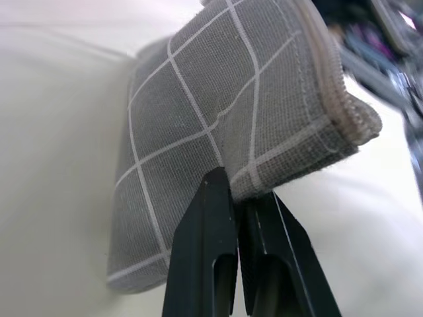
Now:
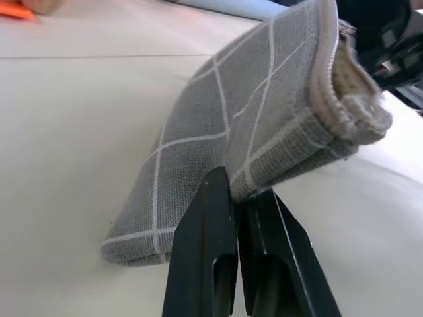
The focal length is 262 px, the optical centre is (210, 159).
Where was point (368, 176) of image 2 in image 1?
hidden
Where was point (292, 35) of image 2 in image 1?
moved
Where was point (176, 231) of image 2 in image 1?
on the gripper
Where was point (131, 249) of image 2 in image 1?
moved
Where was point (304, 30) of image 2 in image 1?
moved
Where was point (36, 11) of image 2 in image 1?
out of view
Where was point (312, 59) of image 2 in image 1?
on the gripper
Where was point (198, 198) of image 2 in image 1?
on the gripper
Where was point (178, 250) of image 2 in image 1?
on the gripper
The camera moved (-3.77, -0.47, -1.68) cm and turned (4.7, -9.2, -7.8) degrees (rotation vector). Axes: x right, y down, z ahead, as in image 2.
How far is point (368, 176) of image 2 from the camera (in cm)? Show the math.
Match in image 1: hidden, so can't triangulate
Depth by eye ≈ 26.0 cm
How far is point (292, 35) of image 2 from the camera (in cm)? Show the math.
Match in image 1: it moved, so can't triangulate
Depth by eye ≈ 9.8 cm
